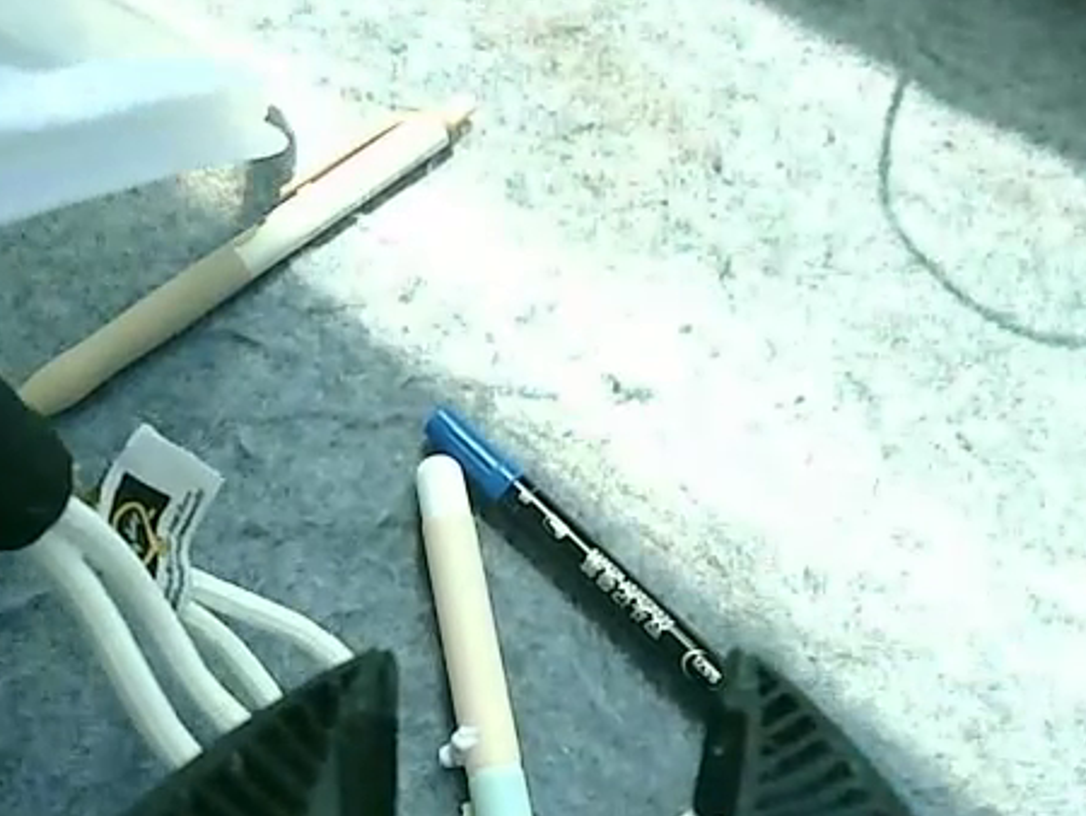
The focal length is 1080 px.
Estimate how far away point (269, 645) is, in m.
0.237
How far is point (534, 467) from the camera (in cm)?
25.7
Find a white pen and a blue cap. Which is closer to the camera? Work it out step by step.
White pen: pixel (481, 744), depth ≈ 22.4 cm
Blue cap: pixel (491, 471), depth ≈ 24.7 cm
Compare the depths: 22.4 < 24.7
Closer: white pen
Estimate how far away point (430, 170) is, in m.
0.287
